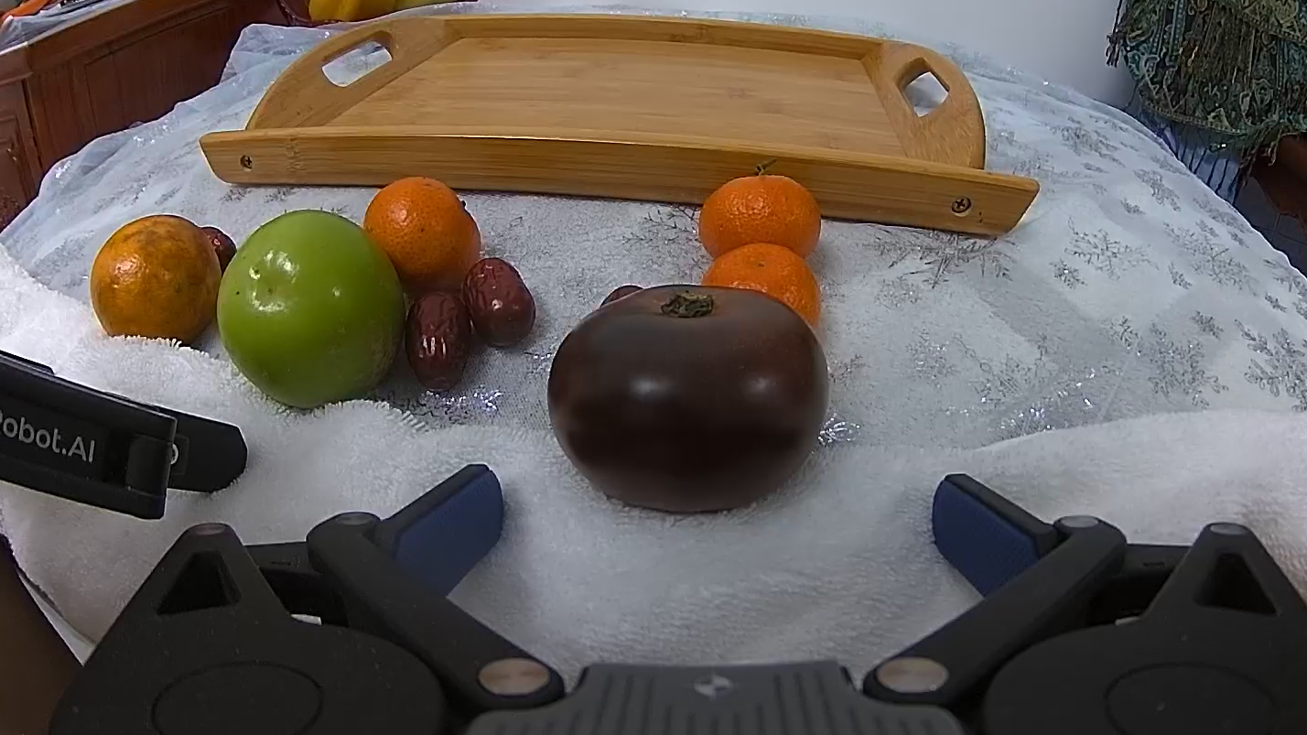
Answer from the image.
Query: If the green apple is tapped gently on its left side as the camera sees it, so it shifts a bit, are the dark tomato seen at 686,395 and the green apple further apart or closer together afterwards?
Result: closer together
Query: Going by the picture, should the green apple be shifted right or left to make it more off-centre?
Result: left
